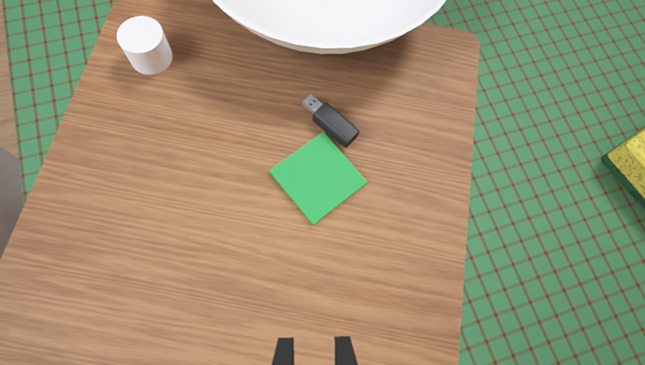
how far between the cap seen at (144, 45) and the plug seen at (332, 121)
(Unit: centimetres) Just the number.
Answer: 13.0
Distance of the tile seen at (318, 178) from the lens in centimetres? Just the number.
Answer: 27.2
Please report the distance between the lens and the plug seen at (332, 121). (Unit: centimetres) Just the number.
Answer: 27.6
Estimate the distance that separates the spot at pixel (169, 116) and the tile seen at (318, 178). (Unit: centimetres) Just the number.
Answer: 10.9
